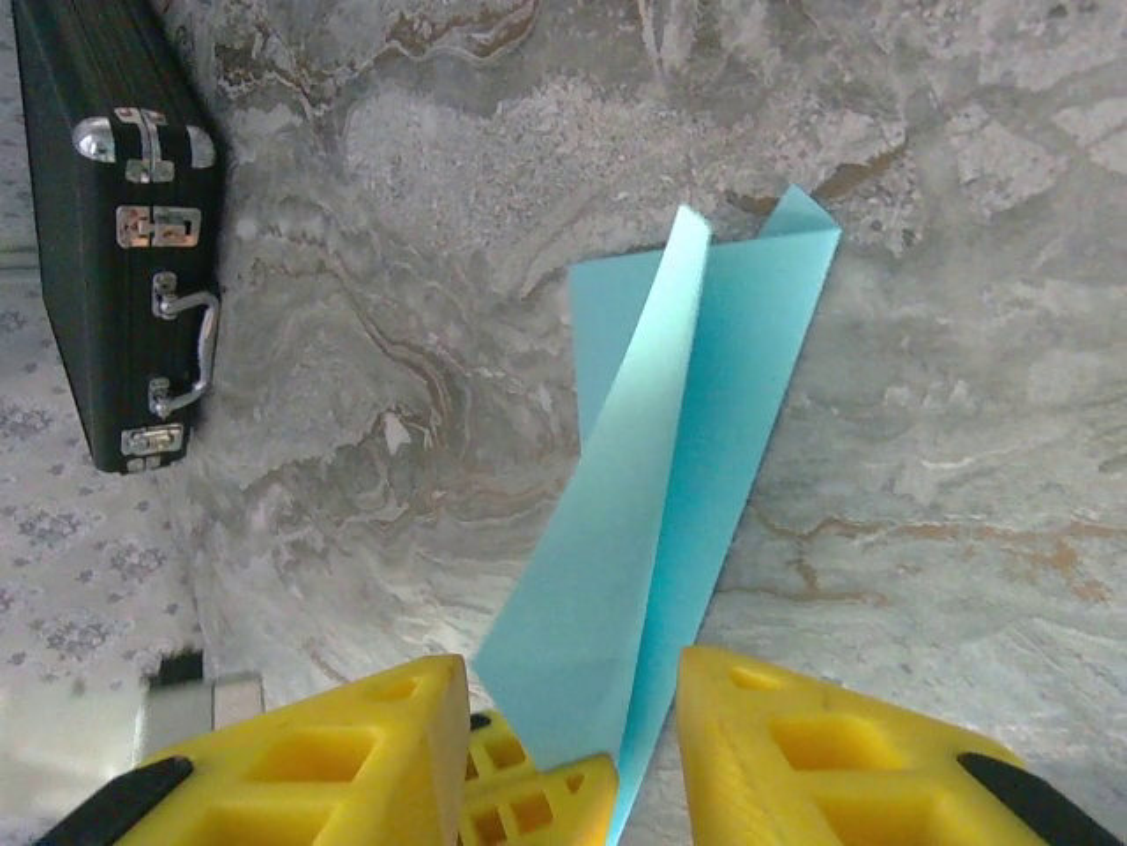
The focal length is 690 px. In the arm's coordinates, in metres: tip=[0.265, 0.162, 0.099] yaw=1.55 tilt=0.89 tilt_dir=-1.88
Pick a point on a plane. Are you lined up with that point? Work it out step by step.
Plane: at (714, 425)
Going straight down, the gripper lands at: (872, 527)
Gap right in the picture: about -0.039 m
Gap up in the picture: about 0.016 m
Picture right, in the arm's axes = (cos(yaw), sin(yaw)) = (cos(1.55), sin(1.55)) = (0.021, 1.000)
Picture up, in the arm's axes = (-sin(yaw), cos(yaw)) = (-1.000, 0.021)
Move = gap right * picture right + gap up * picture up = -0.039 * (0.021, 1.000) + 0.016 * (-1.000, 0.021) = (-0.017, -0.039) m
Target = tip + move = (0.265, 0.162) + (-0.017, -0.039) = (0.248, 0.123) m
Length of the move = sqrt((-0.017)^2 + (-0.039)^2) = 0.043 m
Lined up (within 0.02 m)? 0.043 >= 0.02, so no
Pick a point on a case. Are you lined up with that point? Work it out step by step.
Case: at (106, 231)
Going straight down, the gripper lands at: (872, 527)
Gap right in the picture: about -0.390 m
Gap up in the picture: about 0.082 m
Picture right, in the arm's axes = (cos(yaw), sin(yaw)) = (cos(1.55), sin(1.55)) = (0.021, 1.000)
Picture up, in the arm's axes = (-sin(yaw), cos(yaw)) = (-1.000, 0.021)
Move = gap right * picture right + gap up * picture up = -0.390 * (0.021, 1.000) + 0.082 * (-1.000, 0.021) = (-0.090, -0.388) m
Target = tip + move = (0.265, 0.162) + (-0.090, -0.388) = (0.175, -0.226) m
Length of the move = sqrt((-0.090)^2 + (-0.388)^2) = 0.398 m
Lined up (within 0.02 m)? 0.398 >= 0.02, so no
